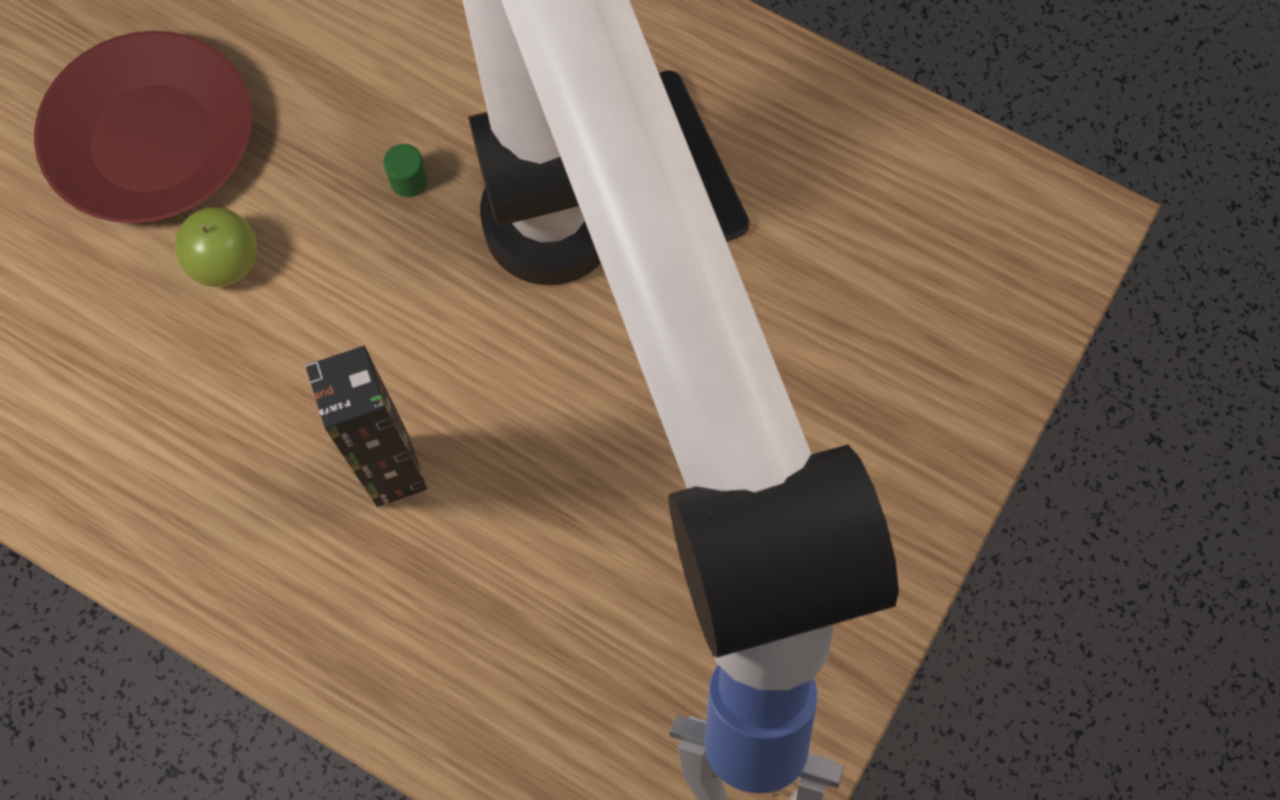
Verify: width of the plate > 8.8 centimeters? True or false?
true
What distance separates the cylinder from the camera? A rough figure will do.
113 centimeters
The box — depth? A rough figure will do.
92 centimeters
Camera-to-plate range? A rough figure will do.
117 centimeters
